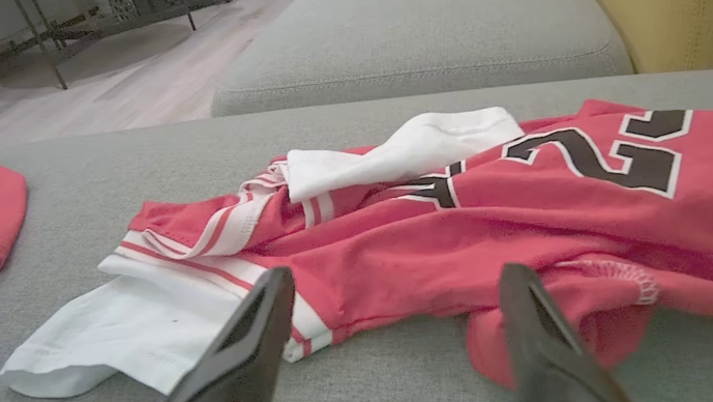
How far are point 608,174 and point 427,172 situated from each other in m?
0.085

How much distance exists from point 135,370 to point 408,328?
0.402 feet

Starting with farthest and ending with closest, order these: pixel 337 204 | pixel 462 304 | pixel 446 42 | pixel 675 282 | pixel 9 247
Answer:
pixel 446 42, pixel 9 247, pixel 337 204, pixel 462 304, pixel 675 282

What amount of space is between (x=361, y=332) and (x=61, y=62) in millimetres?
2648

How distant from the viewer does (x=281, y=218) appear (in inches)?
10.67

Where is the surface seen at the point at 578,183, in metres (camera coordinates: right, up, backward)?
(0.091, 0.007, -0.205)

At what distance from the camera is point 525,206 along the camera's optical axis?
0.692ft

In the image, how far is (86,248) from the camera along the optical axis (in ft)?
1.123

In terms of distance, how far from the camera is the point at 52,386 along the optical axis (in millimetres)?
252

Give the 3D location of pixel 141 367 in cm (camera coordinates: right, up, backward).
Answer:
(-9.4, -7.4, -23.3)

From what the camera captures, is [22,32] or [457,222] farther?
[22,32]

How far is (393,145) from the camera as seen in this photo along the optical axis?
266 millimetres

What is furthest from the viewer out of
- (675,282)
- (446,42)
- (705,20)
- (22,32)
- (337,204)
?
(22,32)

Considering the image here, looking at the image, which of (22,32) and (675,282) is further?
(22,32)

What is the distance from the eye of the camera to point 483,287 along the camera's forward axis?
194 mm

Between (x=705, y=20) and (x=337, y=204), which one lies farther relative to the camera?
(x=705, y=20)

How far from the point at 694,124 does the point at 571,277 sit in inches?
4.81

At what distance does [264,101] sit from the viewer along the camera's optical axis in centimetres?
67.4

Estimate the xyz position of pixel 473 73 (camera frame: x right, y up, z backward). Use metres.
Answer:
(0.141, 0.152, -0.604)

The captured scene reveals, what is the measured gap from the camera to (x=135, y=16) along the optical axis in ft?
8.733

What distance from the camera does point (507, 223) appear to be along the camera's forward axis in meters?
0.212

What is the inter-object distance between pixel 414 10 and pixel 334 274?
56.8 centimetres

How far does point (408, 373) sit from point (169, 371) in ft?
0.338
